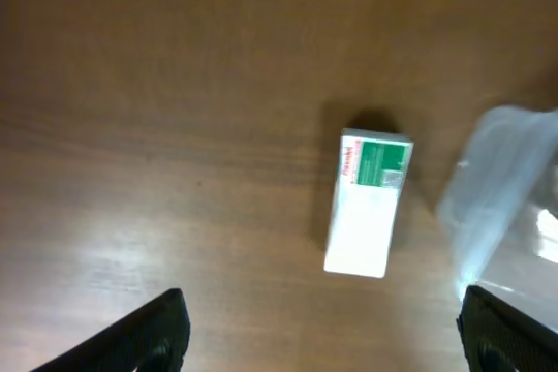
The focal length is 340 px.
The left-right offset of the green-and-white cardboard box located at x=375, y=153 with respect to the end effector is 34 millimetres to the right.
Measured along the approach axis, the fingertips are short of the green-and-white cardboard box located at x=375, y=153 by 156 millimetres.
